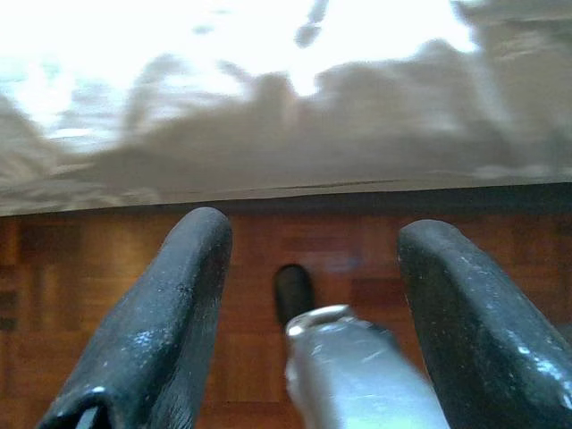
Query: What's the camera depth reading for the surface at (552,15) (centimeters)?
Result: 21.2
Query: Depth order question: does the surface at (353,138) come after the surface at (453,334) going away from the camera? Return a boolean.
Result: true
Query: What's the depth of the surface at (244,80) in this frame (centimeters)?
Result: 22.7
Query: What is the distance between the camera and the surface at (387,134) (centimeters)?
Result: 26.5
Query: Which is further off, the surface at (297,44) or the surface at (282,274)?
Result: surface at (282,274)
